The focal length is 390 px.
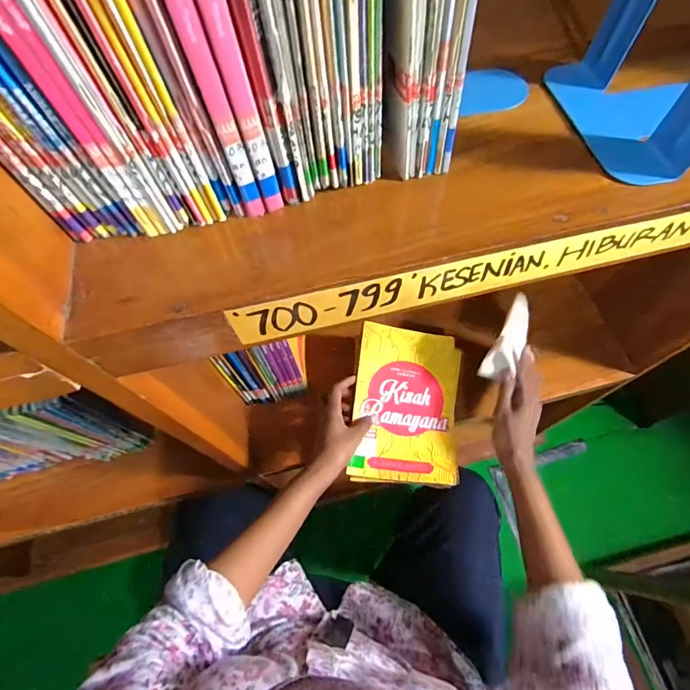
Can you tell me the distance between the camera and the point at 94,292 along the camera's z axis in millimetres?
228

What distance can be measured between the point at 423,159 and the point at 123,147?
169 mm

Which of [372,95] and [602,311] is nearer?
[372,95]

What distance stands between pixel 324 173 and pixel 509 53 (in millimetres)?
206

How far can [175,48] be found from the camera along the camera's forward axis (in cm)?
17.0

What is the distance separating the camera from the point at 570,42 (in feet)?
1.06

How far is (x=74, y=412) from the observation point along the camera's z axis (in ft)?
1.51

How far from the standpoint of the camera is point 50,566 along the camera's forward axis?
932 millimetres

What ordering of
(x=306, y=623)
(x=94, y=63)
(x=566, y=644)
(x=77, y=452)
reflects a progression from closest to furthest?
(x=94, y=63)
(x=566, y=644)
(x=306, y=623)
(x=77, y=452)

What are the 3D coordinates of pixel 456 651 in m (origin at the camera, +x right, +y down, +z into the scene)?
(0.134, 0.369, 0.461)

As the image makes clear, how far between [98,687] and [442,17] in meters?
0.50

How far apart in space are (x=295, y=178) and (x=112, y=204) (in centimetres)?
10.5

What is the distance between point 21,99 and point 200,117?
7.3 centimetres

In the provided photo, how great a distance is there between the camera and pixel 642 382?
3.907 feet

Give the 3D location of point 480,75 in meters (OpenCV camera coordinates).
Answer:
(0.101, -0.201, 0.300)

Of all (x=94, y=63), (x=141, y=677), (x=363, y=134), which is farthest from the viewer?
(x=141, y=677)

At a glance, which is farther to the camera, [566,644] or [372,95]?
[566,644]

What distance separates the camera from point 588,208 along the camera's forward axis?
0.24 m

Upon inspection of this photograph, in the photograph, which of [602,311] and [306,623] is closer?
[306,623]

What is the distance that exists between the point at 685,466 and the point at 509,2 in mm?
1293

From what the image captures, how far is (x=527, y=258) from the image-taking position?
247 mm

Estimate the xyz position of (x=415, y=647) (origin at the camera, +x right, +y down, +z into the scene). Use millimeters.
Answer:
(85, 365, 461)

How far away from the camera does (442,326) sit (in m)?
0.71
